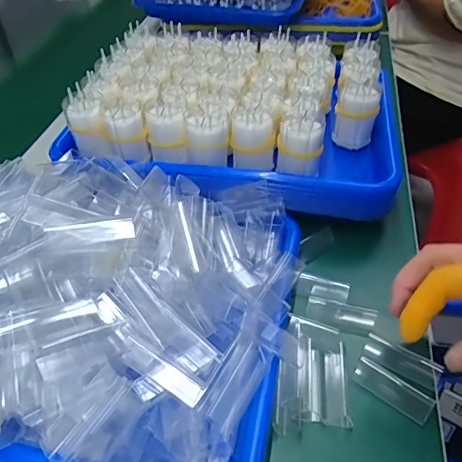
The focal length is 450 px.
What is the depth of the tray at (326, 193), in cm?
47.3
